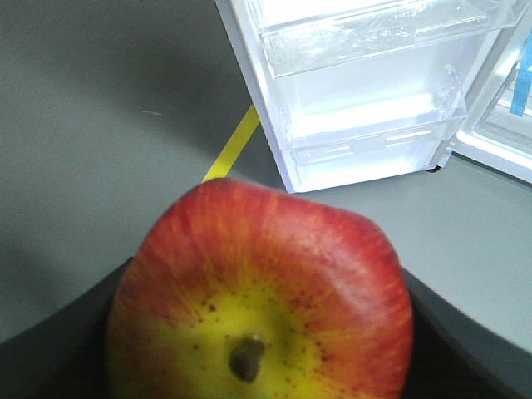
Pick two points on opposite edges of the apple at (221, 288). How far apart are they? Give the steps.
Real size ~ 6.5 cm
Endpoints: (119, 288), (406, 288)
Size in pixels = 406 - 119 = 287 px
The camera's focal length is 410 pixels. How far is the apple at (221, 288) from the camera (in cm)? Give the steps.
Depth = focal length * real size / size in pixels = 410 * 6.5 / 287 = 9.3 cm
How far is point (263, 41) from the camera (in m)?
0.47
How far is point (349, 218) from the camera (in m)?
0.10
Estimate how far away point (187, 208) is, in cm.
9.4
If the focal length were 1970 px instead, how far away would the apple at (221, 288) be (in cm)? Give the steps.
Depth = focal length * real size / size in pixels = 1970 * 6.5 / 287 = 44.6 cm
